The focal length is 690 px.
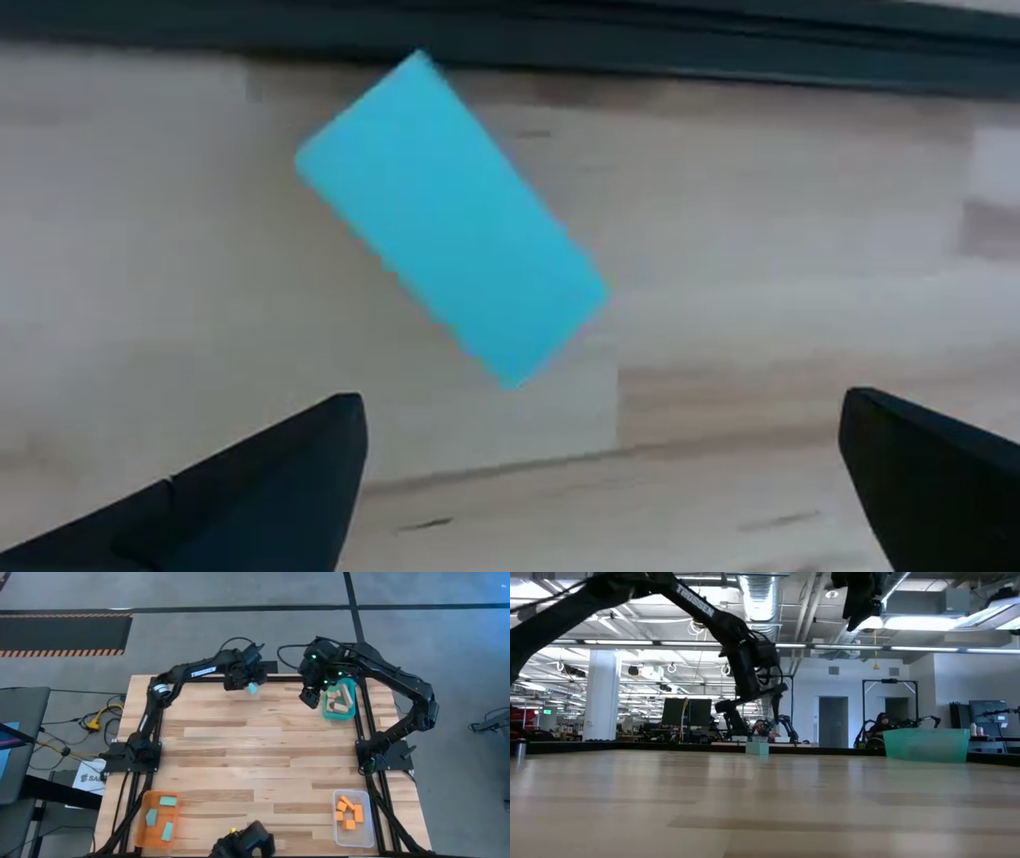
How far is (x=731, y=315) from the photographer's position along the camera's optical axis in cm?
18.6

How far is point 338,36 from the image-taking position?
0.136 metres

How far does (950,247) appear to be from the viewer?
0.205 meters

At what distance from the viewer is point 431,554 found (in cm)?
17.0

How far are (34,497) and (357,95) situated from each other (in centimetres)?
10.7

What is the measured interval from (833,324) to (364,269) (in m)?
0.134

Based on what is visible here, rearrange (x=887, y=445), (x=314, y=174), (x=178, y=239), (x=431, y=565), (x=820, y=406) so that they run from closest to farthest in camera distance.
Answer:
(x=887, y=445) → (x=314, y=174) → (x=178, y=239) → (x=431, y=565) → (x=820, y=406)

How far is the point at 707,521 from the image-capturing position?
0.193 meters

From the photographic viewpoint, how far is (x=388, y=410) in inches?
6.39

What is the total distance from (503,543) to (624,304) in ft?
0.227

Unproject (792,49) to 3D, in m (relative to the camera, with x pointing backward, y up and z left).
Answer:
(-0.165, 0.058, -0.069)

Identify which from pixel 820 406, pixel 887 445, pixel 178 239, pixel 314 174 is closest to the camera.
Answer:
pixel 887 445

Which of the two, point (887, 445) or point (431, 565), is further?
point (431, 565)

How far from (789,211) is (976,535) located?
0.408 feet

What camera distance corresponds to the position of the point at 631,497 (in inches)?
7.28

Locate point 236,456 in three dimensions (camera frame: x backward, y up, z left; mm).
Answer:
(-82, -20, 32)

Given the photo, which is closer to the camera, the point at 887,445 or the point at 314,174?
the point at 887,445

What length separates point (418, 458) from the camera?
0.166 meters

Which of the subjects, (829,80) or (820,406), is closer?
(829,80)

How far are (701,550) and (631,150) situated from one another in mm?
116

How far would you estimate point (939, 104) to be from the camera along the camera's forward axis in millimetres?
196

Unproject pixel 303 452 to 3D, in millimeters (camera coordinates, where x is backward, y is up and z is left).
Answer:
(-85, -21, 25)

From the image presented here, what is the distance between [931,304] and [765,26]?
0.108 metres
